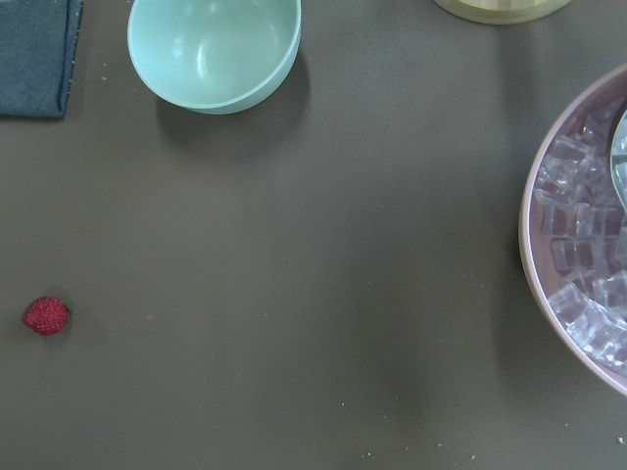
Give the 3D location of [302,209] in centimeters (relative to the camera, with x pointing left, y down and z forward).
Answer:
(1.0, -2.0, 36.2)

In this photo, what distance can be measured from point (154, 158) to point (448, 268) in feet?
0.853

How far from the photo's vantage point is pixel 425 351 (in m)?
0.333

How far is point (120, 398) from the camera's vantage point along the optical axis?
36.9cm

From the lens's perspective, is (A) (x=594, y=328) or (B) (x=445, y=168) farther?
(B) (x=445, y=168)

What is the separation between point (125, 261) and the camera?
1.257 ft

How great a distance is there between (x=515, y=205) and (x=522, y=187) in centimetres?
1.4

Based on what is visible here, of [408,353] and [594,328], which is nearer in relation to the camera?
[594,328]

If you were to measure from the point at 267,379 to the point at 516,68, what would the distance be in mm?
306

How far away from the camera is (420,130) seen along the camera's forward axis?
1.156 feet

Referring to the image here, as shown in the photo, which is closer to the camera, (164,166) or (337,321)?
(337,321)

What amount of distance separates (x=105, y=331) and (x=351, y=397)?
21.0 centimetres

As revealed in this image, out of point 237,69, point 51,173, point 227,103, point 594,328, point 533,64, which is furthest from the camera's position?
point 51,173

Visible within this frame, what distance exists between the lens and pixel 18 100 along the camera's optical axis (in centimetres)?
40.6

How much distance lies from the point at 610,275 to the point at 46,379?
0.431 m

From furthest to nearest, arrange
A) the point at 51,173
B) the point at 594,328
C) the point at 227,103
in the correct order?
the point at 51,173, the point at 227,103, the point at 594,328

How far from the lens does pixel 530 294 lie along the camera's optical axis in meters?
0.324

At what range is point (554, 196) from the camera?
0.285 m

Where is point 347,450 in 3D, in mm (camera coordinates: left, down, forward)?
(-24, 160, 334)

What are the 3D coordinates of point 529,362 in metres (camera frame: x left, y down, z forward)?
(-0.152, 0.091, 0.319)

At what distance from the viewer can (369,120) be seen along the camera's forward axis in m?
0.361

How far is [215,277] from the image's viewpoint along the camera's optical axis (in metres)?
0.368

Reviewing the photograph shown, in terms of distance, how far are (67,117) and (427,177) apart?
0.324 m
